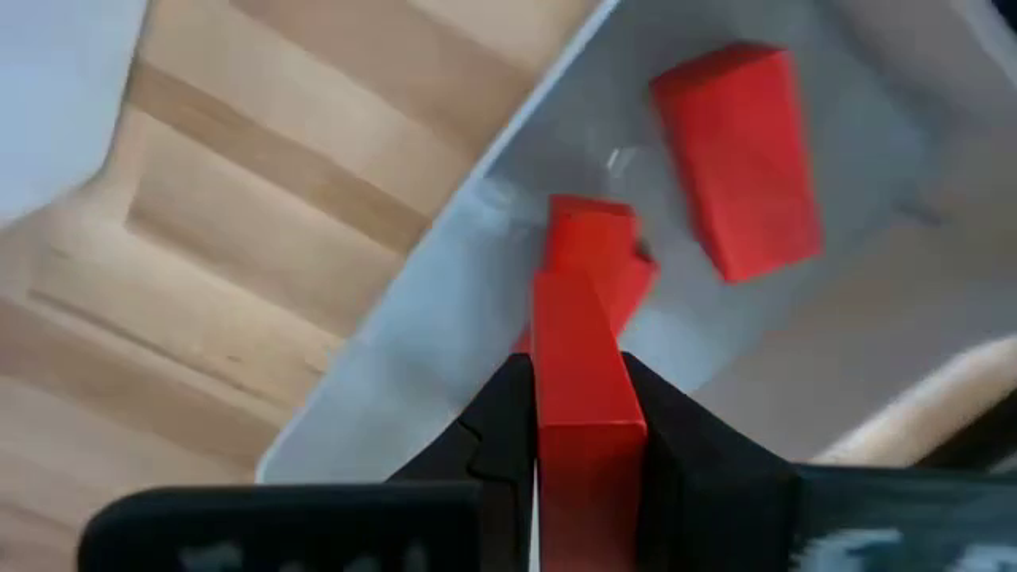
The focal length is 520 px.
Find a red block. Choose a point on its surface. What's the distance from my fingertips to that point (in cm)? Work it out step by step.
Where the fingertips would meet: at (568, 376), depth ≈ 10.9 cm
Red block: at (725, 96), depth ≈ 13.1 cm
Forward = object depth - fingertip depth = 13.1 - 10.9 = 2.2 cm
Right of the fingertips ≈ 4.2 cm
Down from the fingertips ≈ -6.8 cm
Distance = √(forward² + right² + down²) = √(2.2² + 4.2² + (-6.8)²) = 8.3 cm
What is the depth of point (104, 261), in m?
0.184
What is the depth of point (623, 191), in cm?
17.4
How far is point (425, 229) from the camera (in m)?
0.181
